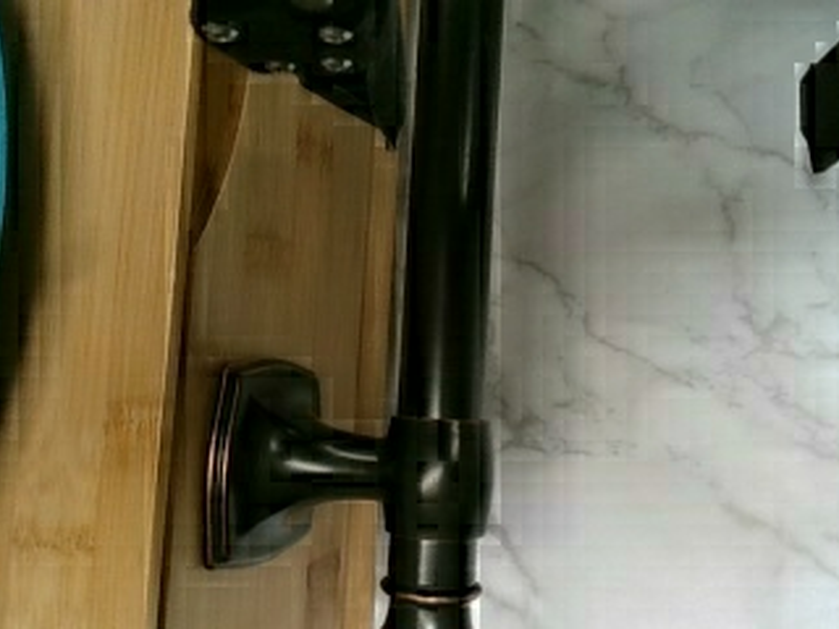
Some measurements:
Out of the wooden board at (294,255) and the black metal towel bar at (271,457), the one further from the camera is the wooden board.
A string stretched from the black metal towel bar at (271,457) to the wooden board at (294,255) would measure 0.060 m.
